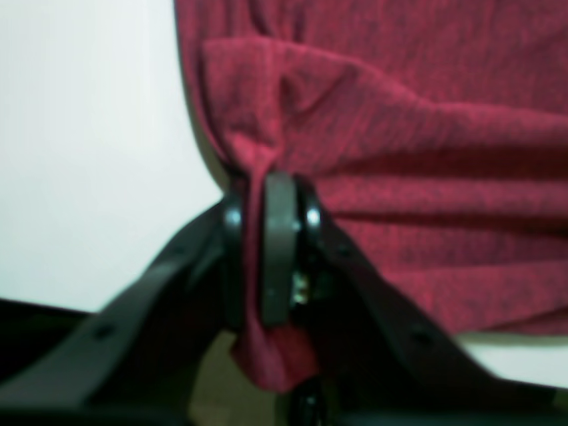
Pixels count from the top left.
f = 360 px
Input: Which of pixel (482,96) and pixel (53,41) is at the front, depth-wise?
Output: Pixel (53,41)
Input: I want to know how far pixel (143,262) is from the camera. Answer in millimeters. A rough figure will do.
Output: About 107 mm
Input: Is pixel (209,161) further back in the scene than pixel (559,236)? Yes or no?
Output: No
